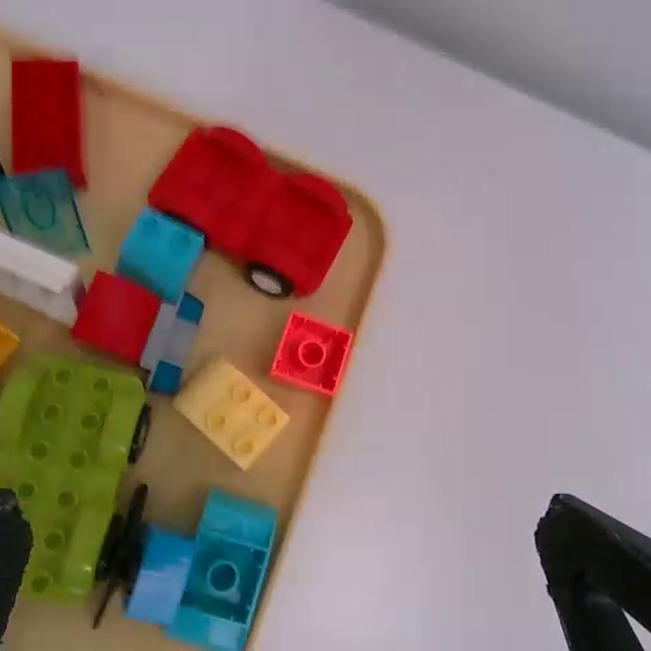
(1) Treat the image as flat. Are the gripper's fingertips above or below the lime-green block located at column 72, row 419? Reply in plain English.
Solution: In the image, the gripper's fingertips are below the lime-green block located at column 72, row 419.
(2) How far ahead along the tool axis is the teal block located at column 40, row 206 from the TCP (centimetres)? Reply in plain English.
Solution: The teal block located at column 40, row 206 lies ahead of the gripper tips, along the gripper axis, by 17.2 cm.
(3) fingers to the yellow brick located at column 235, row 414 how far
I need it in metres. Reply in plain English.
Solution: The gap from the gripper tips to the yellow brick located at column 235, row 414 is around 0.145 m.
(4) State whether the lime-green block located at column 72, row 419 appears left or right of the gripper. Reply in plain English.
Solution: The lime-green block located at column 72, row 419 is positioned to the gripper's left.
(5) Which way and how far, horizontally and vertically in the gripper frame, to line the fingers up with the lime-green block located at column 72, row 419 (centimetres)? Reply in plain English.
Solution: The sideways and vertical offset from the gripper's axis to the lime-green block located at column 72, row 419 is 8.7 cm to the left and 5.9 cm down.
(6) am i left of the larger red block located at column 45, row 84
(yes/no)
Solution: No.
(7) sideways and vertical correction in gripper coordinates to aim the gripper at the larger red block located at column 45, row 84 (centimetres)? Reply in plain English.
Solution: To line the gripper up with the larger red block located at column 45, row 84 in its own frame, it should move 11.5 cm to the left and 6.8 cm up.
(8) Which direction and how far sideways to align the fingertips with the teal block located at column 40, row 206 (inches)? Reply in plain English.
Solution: In the left-right direction, the teal block located at column 40, row 206 is displaced from the claw by 4.3 in to the left.
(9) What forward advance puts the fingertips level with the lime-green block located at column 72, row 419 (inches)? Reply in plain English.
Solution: The approach-axis offset between the TCP and the lime-green block located at column 72, row 419 is 4.4 in.
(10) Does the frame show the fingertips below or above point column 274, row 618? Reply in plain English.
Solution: The fingertips appear above point column 274, row 618 in the frame.
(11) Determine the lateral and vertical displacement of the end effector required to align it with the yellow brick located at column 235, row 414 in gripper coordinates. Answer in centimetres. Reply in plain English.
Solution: In the gripper's frame, pointing the fingers straight at the yellow brick located at column 235, row 414 calls for a shift of 2.0 cm to the left and 6.6 cm down.
